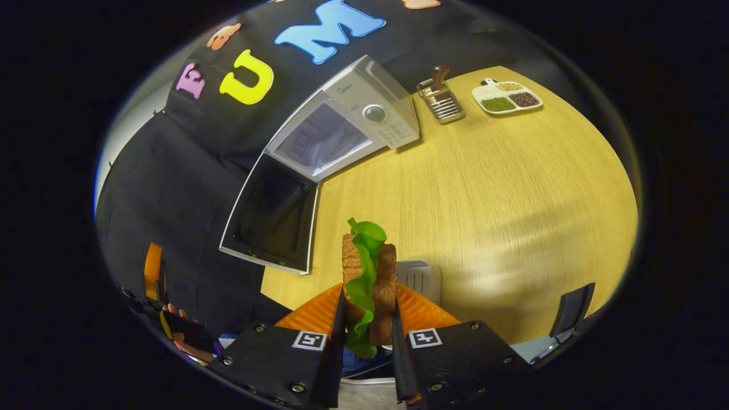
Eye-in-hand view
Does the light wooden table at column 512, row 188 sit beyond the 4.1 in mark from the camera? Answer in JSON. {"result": true}
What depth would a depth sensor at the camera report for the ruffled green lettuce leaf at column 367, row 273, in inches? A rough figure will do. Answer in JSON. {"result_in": 4}
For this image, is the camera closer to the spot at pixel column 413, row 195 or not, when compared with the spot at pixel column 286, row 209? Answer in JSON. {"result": true}
